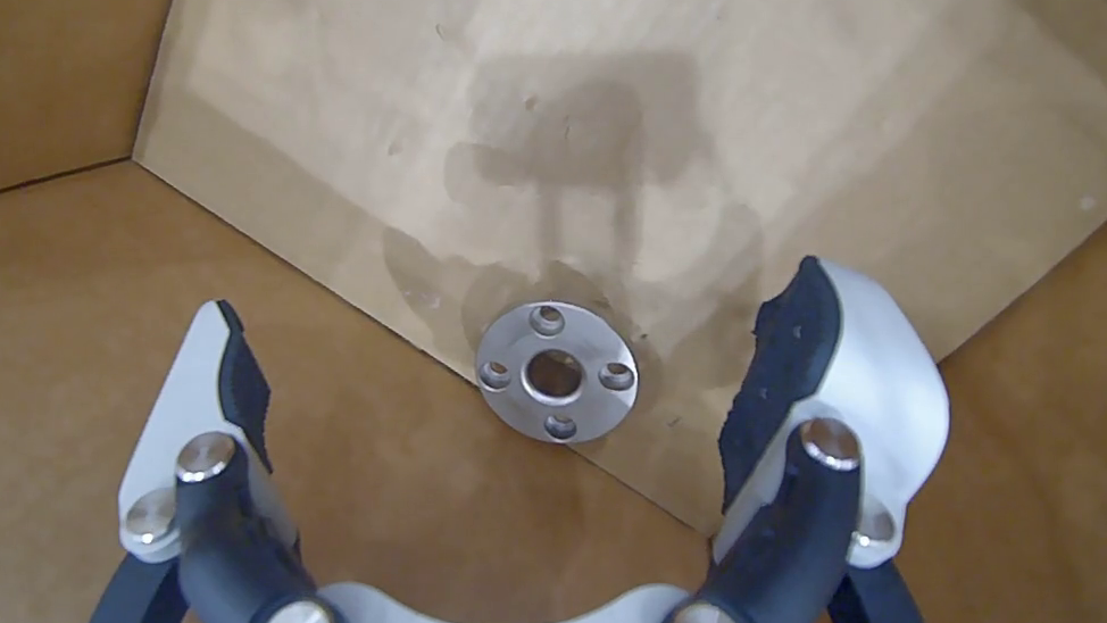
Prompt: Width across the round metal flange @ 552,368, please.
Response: ~57 millimeters

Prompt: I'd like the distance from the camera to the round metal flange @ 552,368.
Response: ~198 millimeters

